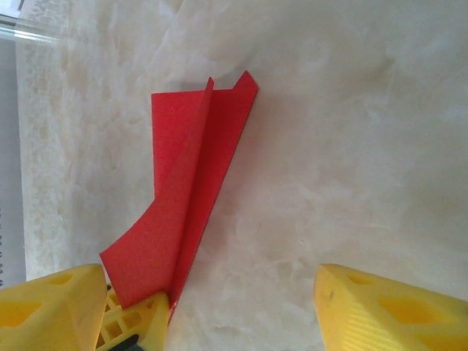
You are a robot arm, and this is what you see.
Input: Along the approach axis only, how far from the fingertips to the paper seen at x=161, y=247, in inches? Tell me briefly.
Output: 3.0 inches or so.
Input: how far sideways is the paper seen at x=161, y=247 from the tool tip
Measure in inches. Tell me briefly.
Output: Around 1.1 inches to the left.
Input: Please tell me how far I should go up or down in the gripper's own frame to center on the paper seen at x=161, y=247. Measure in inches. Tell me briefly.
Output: Move the gripper 2.2 inches down.
